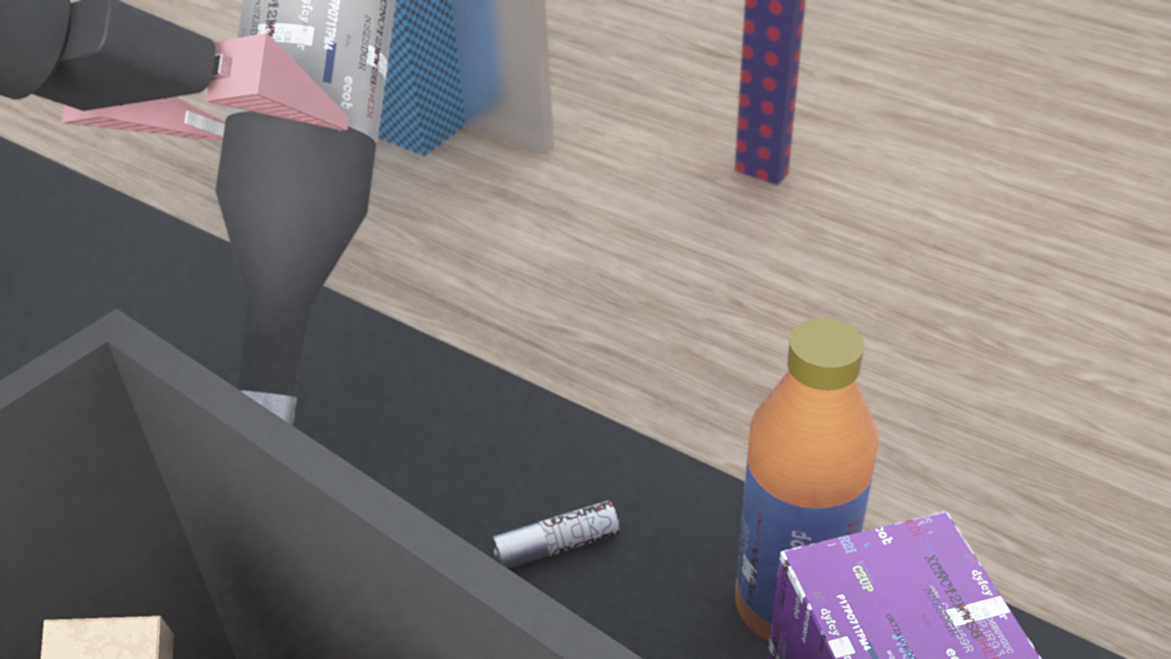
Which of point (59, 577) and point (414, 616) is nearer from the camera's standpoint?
point (414, 616)

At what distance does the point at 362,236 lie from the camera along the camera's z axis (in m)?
2.205

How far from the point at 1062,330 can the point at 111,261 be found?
5.191ft

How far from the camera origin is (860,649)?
0.391m

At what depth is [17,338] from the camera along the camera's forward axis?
77.3 cm

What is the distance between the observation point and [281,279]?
58.3 cm

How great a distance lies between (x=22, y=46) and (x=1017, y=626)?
42.5 cm

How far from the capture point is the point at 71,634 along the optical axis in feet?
1.163

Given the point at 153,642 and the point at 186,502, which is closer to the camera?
the point at 153,642

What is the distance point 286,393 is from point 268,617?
0.127 m

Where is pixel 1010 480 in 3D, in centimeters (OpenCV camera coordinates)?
(61.4, 21.9, 172.1)

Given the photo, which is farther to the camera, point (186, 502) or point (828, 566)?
point (186, 502)

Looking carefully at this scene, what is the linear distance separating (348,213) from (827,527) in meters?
0.275

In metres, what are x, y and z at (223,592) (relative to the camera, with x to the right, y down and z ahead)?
(-0.159, 0.115, 0.523)

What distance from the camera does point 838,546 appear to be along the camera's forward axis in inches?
16.61

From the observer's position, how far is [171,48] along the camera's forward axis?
49.0 centimetres

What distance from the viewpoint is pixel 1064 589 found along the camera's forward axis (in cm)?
158.0
